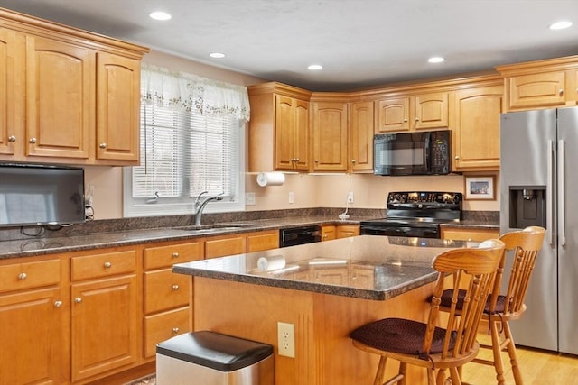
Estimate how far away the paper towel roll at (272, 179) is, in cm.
507.4
